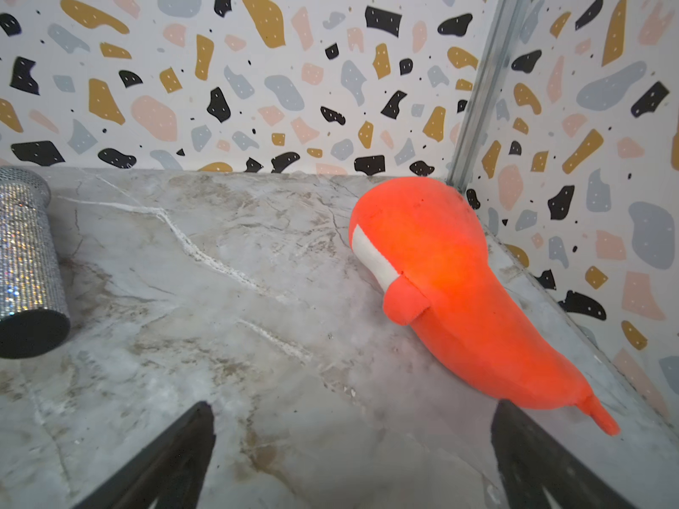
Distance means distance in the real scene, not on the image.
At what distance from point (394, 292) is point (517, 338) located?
0.080 metres

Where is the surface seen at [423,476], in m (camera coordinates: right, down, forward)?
(0.049, 0.119, 0.163)

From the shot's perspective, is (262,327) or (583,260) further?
(583,260)

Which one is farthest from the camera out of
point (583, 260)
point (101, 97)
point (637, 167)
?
point (101, 97)

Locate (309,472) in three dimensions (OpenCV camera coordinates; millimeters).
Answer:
(-16, 114, 162)

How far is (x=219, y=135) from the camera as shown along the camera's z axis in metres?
0.449

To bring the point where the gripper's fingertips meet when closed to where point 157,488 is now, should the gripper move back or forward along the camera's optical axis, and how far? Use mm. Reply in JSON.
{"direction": "back", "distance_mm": 24}

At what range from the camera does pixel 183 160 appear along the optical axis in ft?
1.522

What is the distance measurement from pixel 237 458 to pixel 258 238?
0.203 meters

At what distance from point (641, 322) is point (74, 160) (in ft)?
2.413

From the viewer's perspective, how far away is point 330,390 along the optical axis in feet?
0.648

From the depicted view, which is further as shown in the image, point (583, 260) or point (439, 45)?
point (439, 45)

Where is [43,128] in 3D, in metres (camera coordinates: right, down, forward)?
(-0.410, -0.165, 0.417)

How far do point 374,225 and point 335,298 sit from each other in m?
0.077

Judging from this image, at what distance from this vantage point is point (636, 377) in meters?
0.265

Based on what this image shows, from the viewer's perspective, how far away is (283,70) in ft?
1.344

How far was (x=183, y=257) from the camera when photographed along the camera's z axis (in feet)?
0.953

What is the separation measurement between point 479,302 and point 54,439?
0.259 meters

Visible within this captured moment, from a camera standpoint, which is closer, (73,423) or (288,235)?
(73,423)

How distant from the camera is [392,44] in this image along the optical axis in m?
0.407

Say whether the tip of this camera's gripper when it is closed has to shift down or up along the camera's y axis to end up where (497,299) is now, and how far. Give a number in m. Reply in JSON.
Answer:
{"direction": "up", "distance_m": 0.022}

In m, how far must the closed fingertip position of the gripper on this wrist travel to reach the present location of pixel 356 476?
0.096

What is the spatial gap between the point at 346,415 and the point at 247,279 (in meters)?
0.146

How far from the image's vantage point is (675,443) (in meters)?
0.182

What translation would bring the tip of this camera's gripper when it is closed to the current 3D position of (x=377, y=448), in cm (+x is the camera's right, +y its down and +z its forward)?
(1.9, 6.1, 7.8)

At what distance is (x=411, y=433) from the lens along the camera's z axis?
180 millimetres

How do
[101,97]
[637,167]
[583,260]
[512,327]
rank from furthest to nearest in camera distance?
[101,97]
[583,260]
[637,167]
[512,327]
